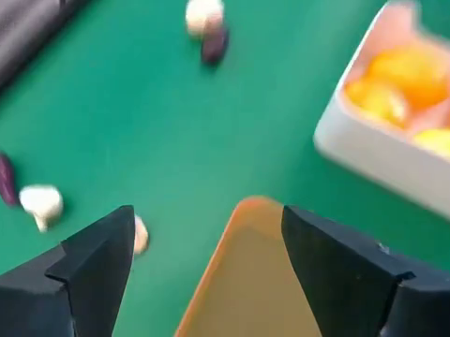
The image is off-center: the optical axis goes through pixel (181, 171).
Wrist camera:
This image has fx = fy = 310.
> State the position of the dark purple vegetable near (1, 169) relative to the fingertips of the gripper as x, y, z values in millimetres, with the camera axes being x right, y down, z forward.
(-187, -21, 187)
